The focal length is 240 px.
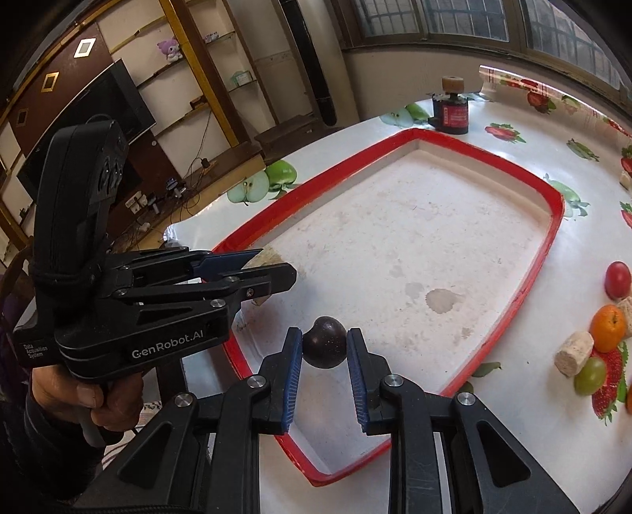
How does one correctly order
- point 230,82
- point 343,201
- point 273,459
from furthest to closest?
point 230,82 > point 343,201 > point 273,459

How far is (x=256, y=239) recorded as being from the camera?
22.8 cm

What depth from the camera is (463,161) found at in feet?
0.743

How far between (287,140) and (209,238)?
1.264m

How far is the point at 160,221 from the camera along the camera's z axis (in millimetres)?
1394

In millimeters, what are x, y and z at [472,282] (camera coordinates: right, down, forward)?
(109, 8, 153)

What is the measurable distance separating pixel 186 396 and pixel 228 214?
25.2 cm

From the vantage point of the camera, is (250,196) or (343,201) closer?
(343,201)

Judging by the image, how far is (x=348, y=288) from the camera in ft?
0.590

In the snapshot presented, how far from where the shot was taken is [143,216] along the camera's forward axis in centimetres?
153.2

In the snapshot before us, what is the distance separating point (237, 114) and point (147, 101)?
76.0 cm

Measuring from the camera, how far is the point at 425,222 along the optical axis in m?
0.197

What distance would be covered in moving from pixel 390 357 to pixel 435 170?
8.28 inches

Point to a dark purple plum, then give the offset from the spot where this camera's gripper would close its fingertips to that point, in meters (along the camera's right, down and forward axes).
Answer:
(324, 346), offset (0.000, 0.001, -0.010)

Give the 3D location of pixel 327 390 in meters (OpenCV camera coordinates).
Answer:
(0.003, 0.074, 0.140)

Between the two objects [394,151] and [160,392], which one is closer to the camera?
[160,392]

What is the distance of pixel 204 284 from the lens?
11.4 cm

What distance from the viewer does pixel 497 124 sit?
0.940 ft
